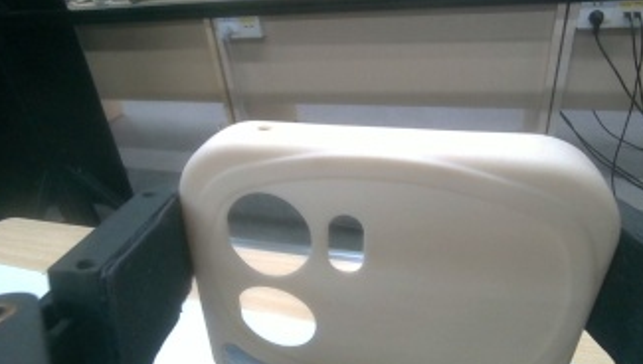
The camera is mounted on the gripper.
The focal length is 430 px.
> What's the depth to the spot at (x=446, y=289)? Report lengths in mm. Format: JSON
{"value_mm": 71}
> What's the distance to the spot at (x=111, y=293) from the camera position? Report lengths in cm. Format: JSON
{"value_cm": 6.2}
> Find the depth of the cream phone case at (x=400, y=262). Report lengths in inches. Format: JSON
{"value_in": 2.8}
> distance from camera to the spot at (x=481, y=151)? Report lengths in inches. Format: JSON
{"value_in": 2.5}
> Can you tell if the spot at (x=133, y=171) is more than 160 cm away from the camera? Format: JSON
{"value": true}
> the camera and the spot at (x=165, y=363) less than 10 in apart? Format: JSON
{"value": false}
